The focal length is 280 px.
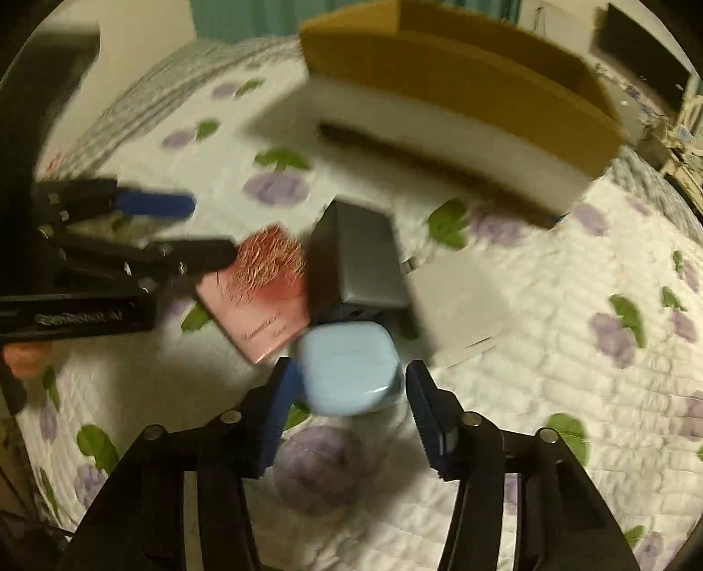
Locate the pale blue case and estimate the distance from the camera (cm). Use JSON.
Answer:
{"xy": [351, 368], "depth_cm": 11.6}

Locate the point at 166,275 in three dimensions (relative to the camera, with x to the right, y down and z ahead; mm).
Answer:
(-81, -5, 101)

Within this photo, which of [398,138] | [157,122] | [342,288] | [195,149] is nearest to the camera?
[342,288]

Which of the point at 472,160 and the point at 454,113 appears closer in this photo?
the point at 454,113

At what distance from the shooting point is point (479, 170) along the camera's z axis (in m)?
0.16

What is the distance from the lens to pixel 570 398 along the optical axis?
0.357 ft

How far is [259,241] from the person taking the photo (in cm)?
15.7

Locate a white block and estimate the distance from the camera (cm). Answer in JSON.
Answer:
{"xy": [454, 301], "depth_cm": 12.8}

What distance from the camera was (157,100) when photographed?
0.774ft

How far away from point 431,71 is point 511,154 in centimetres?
7.0

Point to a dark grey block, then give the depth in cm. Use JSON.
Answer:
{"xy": [361, 257], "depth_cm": 13.7}

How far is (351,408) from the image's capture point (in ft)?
0.36

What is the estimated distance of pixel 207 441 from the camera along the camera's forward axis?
0.06 metres

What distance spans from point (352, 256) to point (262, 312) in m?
0.06

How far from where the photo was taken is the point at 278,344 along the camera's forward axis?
5.36 inches

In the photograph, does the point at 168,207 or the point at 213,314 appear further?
the point at 168,207

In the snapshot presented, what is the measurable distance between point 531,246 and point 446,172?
81 mm

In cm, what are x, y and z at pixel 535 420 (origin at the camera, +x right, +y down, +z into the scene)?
(9.6, 6.9, 10.7)

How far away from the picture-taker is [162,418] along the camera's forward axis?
11.2 cm

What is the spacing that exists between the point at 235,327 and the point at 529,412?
15.9cm
